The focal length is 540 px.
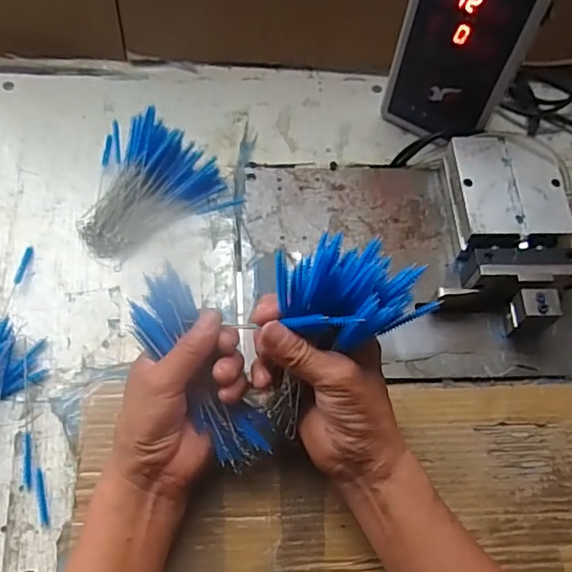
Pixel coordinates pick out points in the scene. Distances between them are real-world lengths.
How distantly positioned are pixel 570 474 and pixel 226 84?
521 millimetres

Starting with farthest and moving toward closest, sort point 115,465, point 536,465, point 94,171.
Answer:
point 94,171 → point 536,465 → point 115,465

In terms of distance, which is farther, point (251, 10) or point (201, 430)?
point (251, 10)

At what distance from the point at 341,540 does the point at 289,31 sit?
522 mm

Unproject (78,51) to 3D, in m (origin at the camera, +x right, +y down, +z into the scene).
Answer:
(-0.227, -0.249, 0.645)

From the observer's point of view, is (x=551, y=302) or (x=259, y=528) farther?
(x=551, y=302)

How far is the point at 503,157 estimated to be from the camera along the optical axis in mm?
542

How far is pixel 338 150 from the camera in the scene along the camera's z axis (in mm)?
597

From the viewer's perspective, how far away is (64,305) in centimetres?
48.1

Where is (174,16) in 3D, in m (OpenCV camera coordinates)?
(-0.118, -0.276, 0.631)

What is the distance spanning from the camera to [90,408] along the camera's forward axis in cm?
42.9

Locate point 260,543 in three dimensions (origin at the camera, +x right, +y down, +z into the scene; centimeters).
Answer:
(-1.9, 19.6, 38.2)

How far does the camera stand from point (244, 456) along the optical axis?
0.38 m

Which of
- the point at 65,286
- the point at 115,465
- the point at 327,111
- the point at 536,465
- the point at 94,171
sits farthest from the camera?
the point at 327,111

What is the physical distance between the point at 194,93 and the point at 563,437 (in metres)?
0.50

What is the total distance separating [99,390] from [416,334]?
0.28 m

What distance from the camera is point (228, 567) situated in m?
0.37

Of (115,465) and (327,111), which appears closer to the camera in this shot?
(115,465)

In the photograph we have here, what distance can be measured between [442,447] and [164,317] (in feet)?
0.81

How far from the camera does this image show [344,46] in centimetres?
63.2

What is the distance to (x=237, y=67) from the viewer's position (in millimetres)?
657

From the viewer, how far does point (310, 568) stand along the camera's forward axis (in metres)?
0.38

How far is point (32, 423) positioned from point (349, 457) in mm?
258
